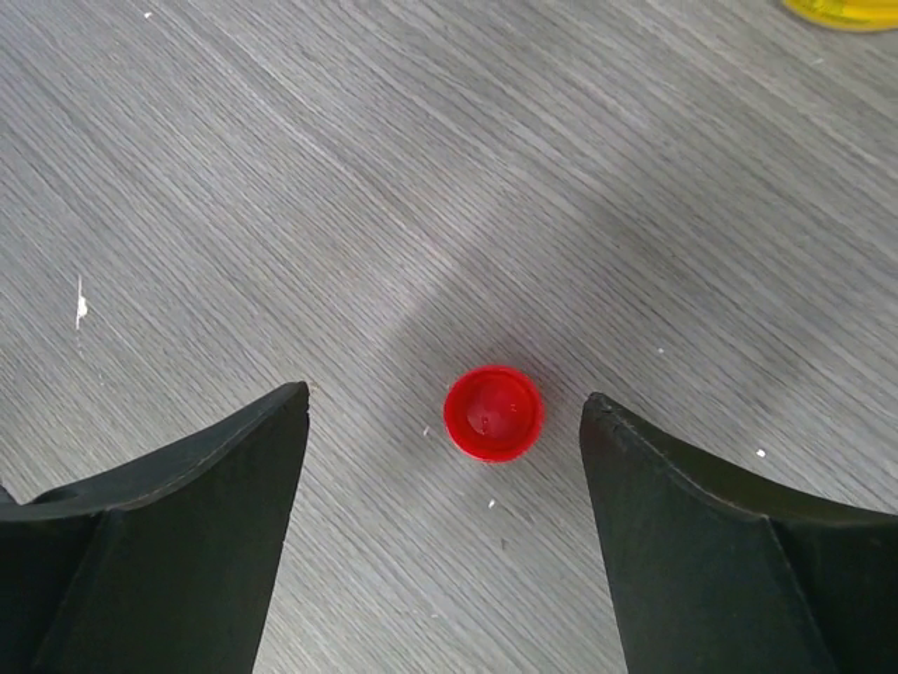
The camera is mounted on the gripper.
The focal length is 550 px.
The distance from the fingertips to the red cap is 40mm.
